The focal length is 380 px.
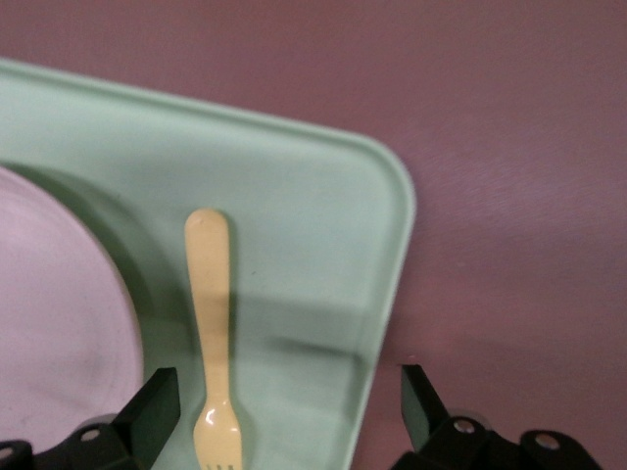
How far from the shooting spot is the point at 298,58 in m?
0.174

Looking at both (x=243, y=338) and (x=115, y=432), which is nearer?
(x=115, y=432)

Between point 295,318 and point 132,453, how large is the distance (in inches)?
3.63

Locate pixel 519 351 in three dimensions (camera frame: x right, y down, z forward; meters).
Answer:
(0.102, 0.057, 0.188)

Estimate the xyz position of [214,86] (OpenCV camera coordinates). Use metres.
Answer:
(-0.048, -0.071, 0.177)

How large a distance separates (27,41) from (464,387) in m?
0.273

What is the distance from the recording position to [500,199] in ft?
0.585

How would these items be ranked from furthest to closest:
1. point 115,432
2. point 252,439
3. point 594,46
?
point 252,439 > point 594,46 > point 115,432

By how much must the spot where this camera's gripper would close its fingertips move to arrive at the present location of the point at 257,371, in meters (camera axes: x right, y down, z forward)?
(-0.019, 0.009, 0.030)

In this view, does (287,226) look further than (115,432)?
Yes

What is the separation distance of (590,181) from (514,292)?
6.2cm

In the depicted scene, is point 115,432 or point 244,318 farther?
point 244,318

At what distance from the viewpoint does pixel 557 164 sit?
175 millimetres

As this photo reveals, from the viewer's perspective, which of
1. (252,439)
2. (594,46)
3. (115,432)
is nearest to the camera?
(115,432)

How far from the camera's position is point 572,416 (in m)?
0.192

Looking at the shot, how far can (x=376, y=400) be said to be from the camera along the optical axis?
0.196 meters

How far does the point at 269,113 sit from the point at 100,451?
14.4cm

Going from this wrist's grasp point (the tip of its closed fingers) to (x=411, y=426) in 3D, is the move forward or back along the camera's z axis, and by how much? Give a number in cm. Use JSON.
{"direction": "back", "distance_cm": 2.9}

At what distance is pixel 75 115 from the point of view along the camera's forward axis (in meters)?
0.180

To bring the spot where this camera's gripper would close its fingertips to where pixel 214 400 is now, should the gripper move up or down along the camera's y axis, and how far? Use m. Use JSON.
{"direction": "down", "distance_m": 0.024}

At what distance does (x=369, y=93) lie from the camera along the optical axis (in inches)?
6.87

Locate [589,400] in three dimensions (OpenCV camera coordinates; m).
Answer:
(0.138, 0.083, 0.190)

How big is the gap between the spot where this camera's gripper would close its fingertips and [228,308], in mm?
47

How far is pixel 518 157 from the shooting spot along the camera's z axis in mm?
175

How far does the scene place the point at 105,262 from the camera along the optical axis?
0.182 metres

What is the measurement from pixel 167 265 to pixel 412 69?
150 millimetres

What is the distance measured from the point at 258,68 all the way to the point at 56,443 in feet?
0.732
